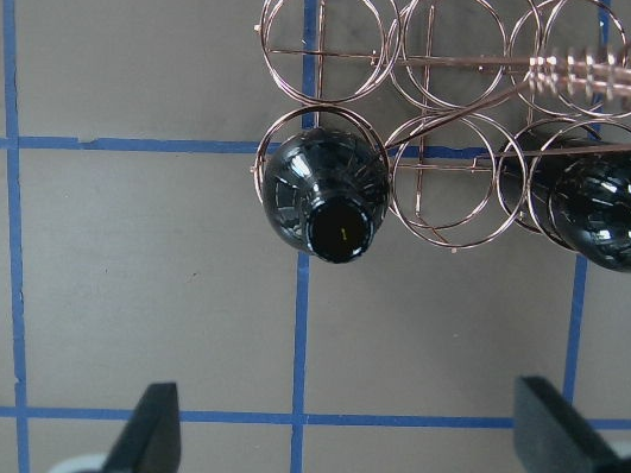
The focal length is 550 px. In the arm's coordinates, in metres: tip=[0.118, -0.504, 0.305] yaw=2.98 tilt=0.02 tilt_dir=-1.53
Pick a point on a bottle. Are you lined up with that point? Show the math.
Bottle: pixel (345, 214)
Where the gripper would land: (319, 231)
Offset right in the image ≈ 0.005 m
Offset up in the image ≈ 0.046 m
Image right, in the arm's axes = (cos(yaw), sin(yaw)) = (cos(2.98), sin(2.98)) = (-0.987, 0.161)
Image up, in the arm's axes = (-sin(yaw), cos(yaw)) = (-0.161, -0.987)
Move = offset right · image right + offset up · image up = 0.005 · (-0.987, 0.161) + 0.046 · (-0.161, -0.987) = (-0.012, -0.045) m
Target = tip + move = (0.118, -0.504) + (-0.012, -0.045) = (0.106, -0.549) m
Length of the move = √((-0.012)² + (-0.045)²) = 0.047 m
Lined up (within 0.02 m)? 0.047 ≥ 0.02, so no
